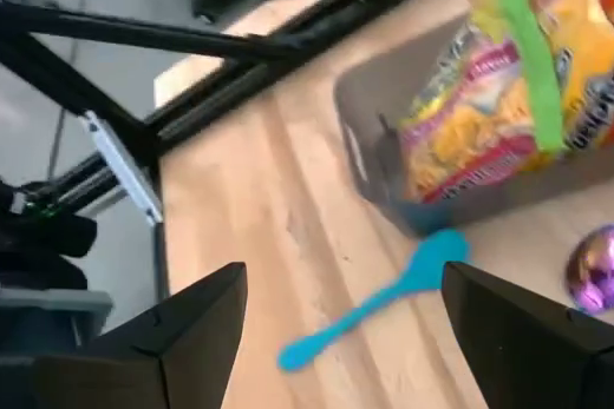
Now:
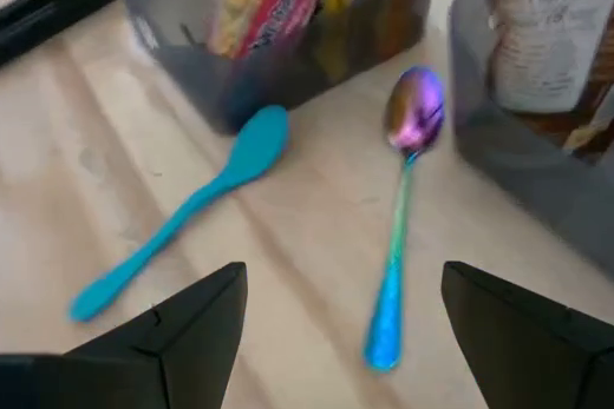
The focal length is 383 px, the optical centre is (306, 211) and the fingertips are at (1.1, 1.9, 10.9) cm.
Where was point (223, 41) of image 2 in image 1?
[421, 174]
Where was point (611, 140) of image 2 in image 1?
out of view
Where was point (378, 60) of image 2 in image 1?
[570, 191]
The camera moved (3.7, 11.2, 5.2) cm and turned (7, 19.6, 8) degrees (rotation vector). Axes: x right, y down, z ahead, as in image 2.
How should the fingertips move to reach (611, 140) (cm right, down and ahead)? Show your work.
Match in image 1: out of view, so can't triangulate
Estimated depth ≈ 18.8 cm
Right of the camera = (x - centre x) · depth / focal length = (611 - 306) · 18.8 / 383 = 15.0 cm
Down from the camera = (y - centre y) · depth / focal length = (140 - 211) · 18.8 / 383 = -3.5 cm
From the fingertips = (right, down, depth) - fingertips = (15.0, -3.5, 18.8) - (1.1, 1.9, 10.9) = (13.9, -5.4, 7.9) cm
Would the fingertips close on that exact spot? no
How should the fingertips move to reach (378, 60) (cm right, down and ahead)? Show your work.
Match in image 1: (570, 191)
Lens distortion: small
With the camera's turn undone = (570, 191) rotated by (-7, -19.6, -8) degrees = (407, 215)
Shift in y = 215 - 60 = 155 px
Pixels from centre = 215 - 211 = 4 px
Depth = (focal length · move down - pixels from centre · move ahead) / shift = (383 · 11.2 - 4 · 5.2) / 155 = (4289.6 - 20.8) / 155 = 4268.8 / 155 = 27.5 cm
Right of the camera = (x - centre x) · depth / focal length = (378 - 306) · 27.5 / 383 = 5.2 cm
Down from the camera = (y - centre y) · depth / focal length = (60 - 211) · 27.5 / 383 = -10.8 cm
From the fingertips = (right, down, depth) - fingertips = (5.2, -10.8, 27.5) - (1.1, 1.9, 10.9) = (4.1, -12.7, 16.6) cm
Would the fingertips close on that exact spot? no
